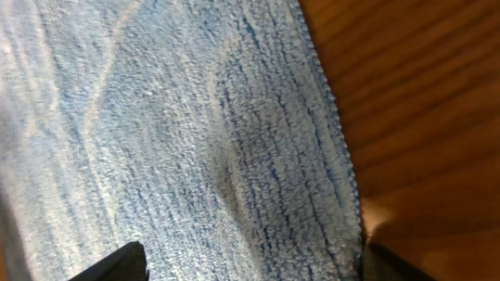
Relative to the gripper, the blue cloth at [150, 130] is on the left.
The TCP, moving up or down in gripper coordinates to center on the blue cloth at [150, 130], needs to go 0.026 metres up.
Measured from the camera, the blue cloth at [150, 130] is 0.134 metres away.
